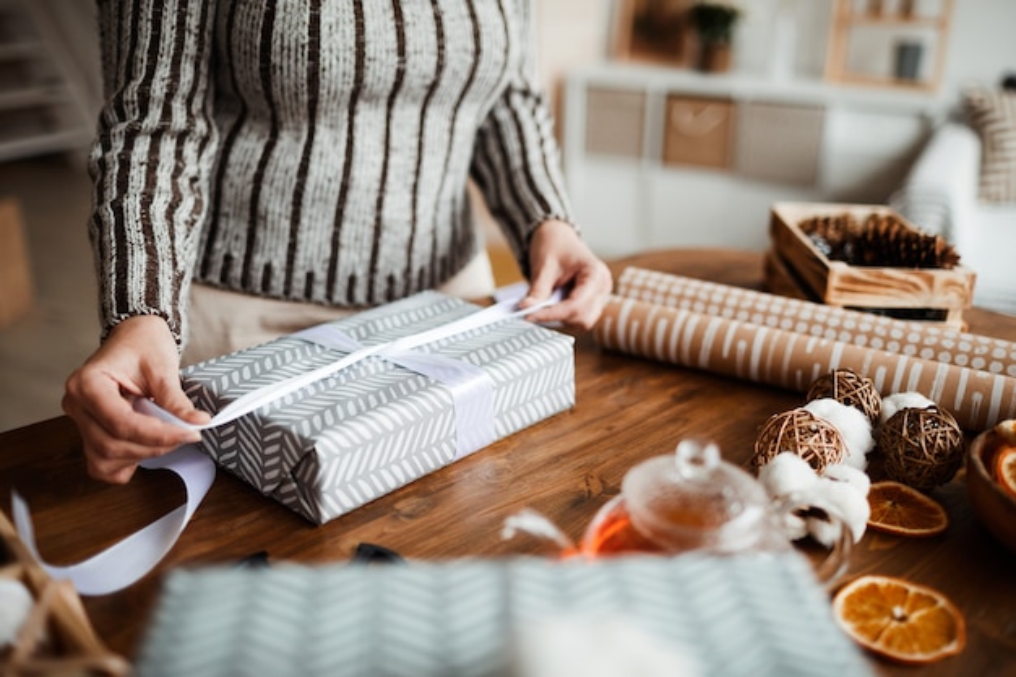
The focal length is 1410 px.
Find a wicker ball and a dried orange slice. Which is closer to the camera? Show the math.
Wicker ball: at (799, 439), depth ≈ 86.6 cm
Dried orange slice: at (899, 619), depth ≈ 75.8 cm
Depths: 75.8 < 86.6
Answer: dried orange slice
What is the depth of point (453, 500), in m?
0.87
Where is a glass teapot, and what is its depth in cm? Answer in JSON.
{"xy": [701, 512], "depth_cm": 73.3}
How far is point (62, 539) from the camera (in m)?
0.83
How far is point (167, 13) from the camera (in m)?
1.00
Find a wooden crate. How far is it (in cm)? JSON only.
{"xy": [861, 280], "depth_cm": 111.5}
